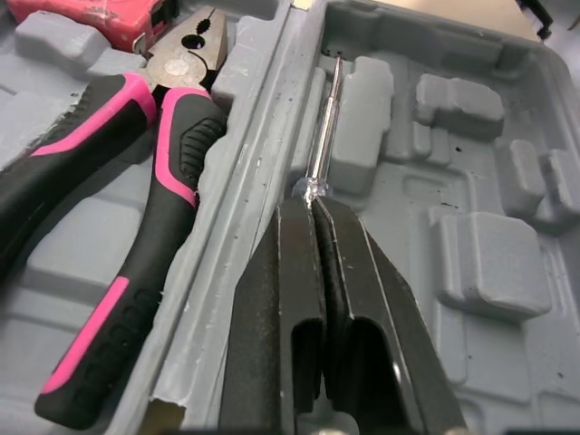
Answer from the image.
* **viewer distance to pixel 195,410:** 0.071 m.
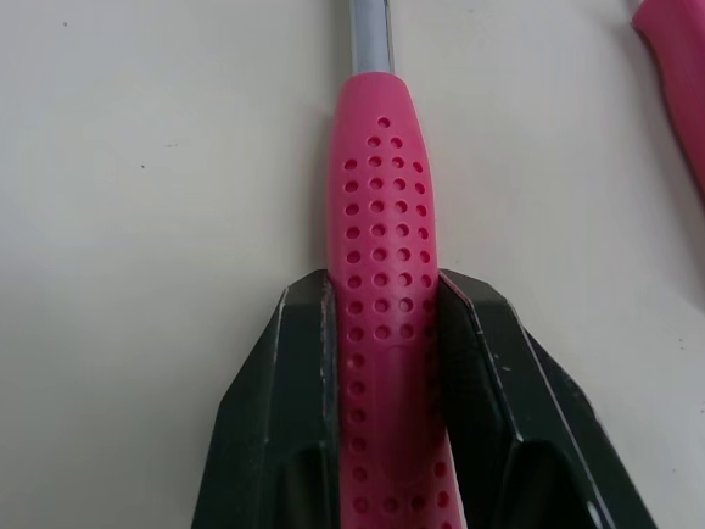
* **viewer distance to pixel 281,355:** 0.065 m.
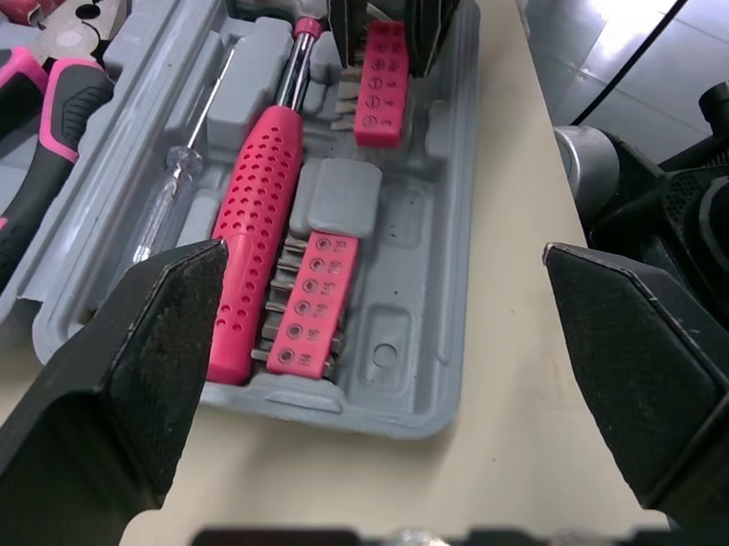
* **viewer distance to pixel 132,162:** 0.143 m.
